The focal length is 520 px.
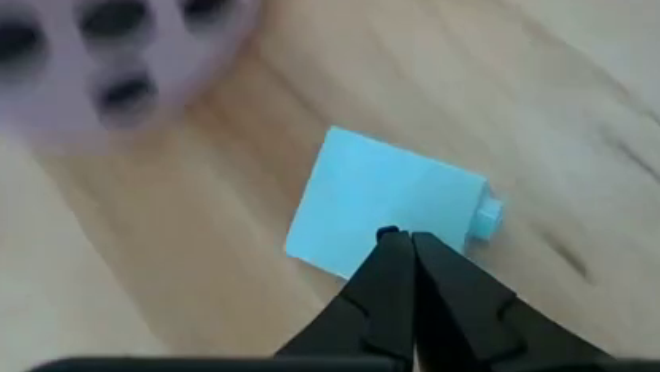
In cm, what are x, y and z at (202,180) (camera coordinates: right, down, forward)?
(-3.6, -0.2, 15.2)

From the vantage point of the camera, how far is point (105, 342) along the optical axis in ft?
0.510

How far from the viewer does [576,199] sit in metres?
0.116

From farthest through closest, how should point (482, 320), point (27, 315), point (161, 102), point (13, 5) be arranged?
point (27, 315), point (161, 102), point (13, 5), point (482, 320)

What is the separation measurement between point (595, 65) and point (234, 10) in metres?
0.091

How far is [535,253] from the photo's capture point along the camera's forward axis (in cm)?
11.8

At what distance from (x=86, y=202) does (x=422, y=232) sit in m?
0.111

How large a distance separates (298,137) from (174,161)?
40 millimetres

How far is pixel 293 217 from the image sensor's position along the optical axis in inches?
5.52

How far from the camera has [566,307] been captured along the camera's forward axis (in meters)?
0.114

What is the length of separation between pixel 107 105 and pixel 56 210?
53mm

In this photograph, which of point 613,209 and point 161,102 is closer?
point 613,209

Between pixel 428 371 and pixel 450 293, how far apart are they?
2.1 centimetres

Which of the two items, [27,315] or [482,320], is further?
[27,315]

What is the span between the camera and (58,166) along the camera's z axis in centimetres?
17.1

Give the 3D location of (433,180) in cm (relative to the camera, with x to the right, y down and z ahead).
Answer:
(2.4, -0.1, 11.7)

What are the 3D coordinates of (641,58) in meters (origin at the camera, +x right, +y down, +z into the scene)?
(0.073, -0.030, 0.115)

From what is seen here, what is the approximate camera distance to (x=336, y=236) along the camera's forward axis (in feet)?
0.407

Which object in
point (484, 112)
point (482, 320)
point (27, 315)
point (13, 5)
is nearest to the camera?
point (482, 320)

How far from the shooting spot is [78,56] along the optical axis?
11.7 cm

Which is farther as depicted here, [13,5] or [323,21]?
[323,21]

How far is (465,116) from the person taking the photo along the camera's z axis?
0.127 meters
